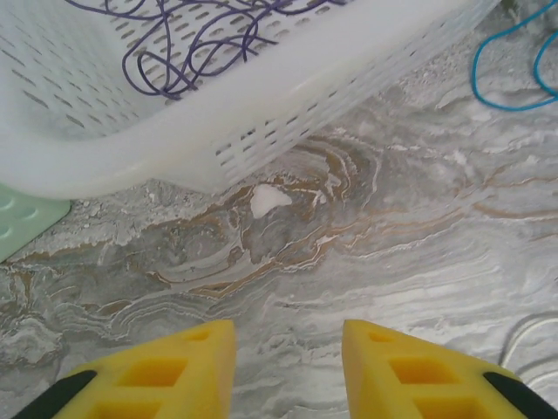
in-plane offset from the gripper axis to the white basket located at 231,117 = 0.013 meters left / 0.057 meters up.
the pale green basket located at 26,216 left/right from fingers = 0.128 meters left.
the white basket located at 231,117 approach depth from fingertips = 0.010 meters.
